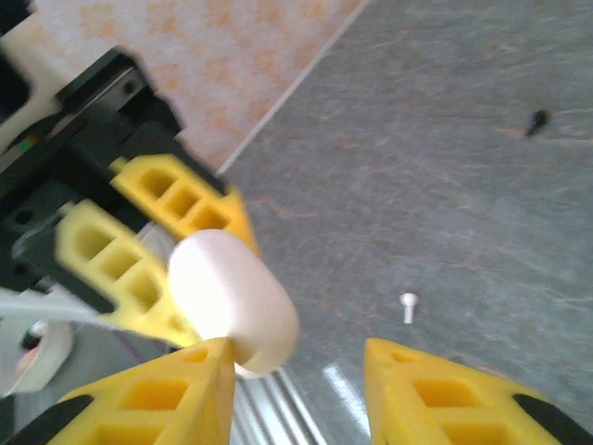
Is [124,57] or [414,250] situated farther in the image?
[414,250]

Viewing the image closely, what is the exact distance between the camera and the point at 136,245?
12.0 centimetres

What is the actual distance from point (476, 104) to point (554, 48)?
10.0 centimetres

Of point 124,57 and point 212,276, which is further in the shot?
point 124,57

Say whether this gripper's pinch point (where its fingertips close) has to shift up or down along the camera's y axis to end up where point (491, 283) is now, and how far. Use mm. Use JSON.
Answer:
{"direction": "down", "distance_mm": 30}

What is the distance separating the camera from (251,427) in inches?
18.04

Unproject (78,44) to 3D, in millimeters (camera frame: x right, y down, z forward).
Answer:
(-334, -264, 540)

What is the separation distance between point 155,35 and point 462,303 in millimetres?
599

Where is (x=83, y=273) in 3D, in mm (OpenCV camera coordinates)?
(-69, 17, 114)

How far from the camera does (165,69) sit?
62.3 centimetres

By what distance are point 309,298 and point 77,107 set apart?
0.39 meters

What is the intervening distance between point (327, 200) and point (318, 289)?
0.13m

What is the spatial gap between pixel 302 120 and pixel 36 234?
0.55 meters

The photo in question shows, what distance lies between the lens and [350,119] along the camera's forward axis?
56.3 centimetres

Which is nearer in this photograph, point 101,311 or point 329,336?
point 101,311

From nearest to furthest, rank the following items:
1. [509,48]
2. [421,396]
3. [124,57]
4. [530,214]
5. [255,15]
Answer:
[421,396] < [124,57] < [530,214] < [509,48] < [255,15]

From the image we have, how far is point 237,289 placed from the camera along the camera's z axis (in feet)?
0.32

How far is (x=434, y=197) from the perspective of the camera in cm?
43.6

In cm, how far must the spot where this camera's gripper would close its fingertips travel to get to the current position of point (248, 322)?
1.6

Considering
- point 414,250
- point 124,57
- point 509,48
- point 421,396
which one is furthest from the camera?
point 509,48

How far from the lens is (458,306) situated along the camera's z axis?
37.6 cm

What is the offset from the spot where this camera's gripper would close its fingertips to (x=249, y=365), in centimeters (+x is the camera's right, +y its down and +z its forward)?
(-1.4, 0.5, 0.5)

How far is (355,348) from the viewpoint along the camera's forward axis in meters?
0.42

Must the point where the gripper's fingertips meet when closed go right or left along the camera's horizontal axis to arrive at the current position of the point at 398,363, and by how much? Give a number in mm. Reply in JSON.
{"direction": "right", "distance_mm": 20}

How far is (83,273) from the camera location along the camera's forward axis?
4.49 inches

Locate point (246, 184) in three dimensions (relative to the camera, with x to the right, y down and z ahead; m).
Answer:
(-0.095, -0.063, 0.646)

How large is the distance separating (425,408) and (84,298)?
106 mm
